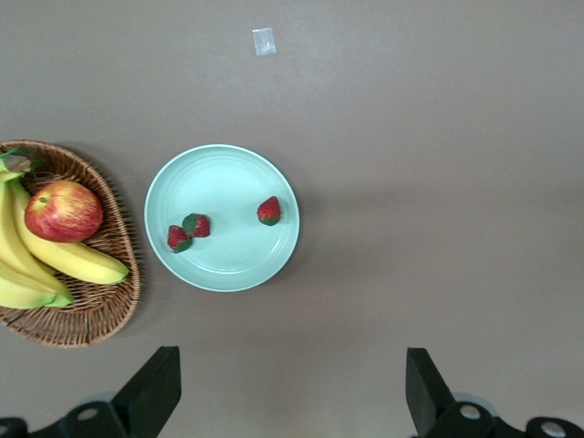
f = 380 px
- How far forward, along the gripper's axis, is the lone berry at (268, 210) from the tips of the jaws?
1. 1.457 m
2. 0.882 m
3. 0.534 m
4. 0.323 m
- 4
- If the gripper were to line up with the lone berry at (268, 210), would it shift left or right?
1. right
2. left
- 2
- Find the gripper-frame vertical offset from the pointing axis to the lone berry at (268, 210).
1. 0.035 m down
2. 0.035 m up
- 2
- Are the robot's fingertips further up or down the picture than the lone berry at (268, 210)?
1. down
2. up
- 1
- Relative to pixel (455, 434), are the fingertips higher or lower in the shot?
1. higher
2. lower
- 1
